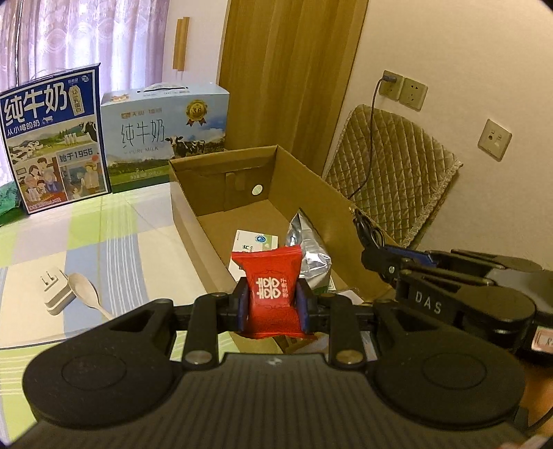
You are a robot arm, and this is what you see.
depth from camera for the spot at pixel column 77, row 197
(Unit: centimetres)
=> 44.0
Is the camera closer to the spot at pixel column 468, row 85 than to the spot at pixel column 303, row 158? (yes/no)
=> Yes.
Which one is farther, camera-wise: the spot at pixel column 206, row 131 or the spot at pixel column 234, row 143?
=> spot at pixel column 234, row 143
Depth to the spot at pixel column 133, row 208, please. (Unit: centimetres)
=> 46.9
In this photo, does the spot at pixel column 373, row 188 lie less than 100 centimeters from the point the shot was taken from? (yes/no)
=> Yes.
